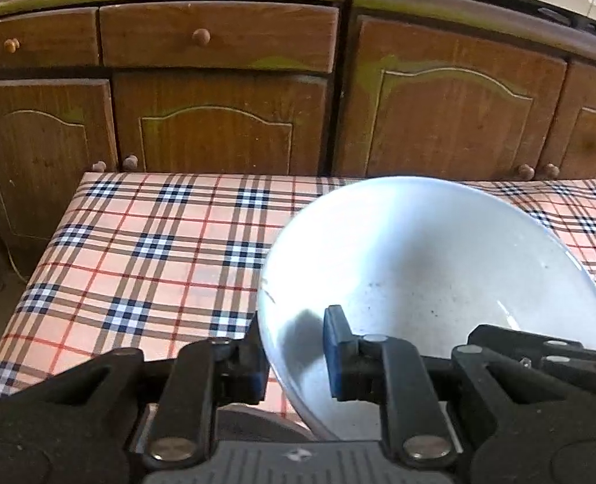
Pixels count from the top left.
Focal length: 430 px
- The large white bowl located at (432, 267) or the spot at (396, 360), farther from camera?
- the large white bowl located at (432, 267)
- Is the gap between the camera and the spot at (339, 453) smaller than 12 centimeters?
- yep
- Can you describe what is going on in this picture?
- A black two-fingered gripper is at the edge of a large white bowl, which is tilted over a table with a plaid cloth. The cloth is pinkish with blue, brown and red lines. Brown cabinets with round knobs stand in the background.
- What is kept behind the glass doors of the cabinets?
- The cabinet doors aren't glass; they're solid brown panels.
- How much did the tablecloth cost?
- The photo can't tell us what the tablecloth cost.
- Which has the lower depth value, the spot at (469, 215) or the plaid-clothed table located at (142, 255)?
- the spot at (469, 215)
